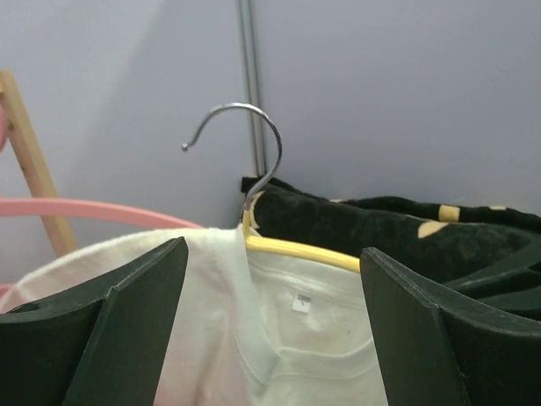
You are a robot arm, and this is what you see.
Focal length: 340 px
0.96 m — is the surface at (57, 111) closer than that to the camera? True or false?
True.

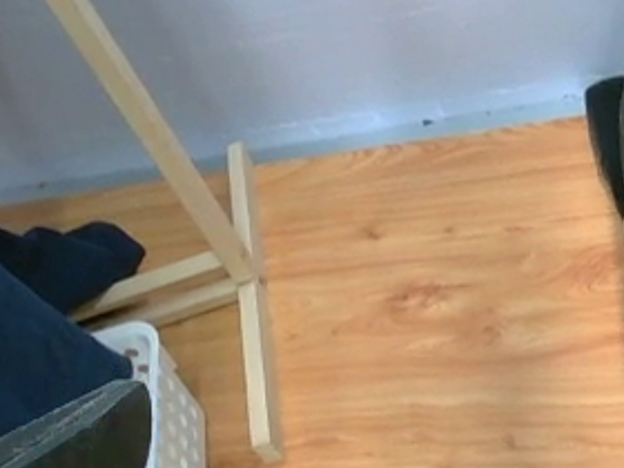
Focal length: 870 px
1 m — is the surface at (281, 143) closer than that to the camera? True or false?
True.

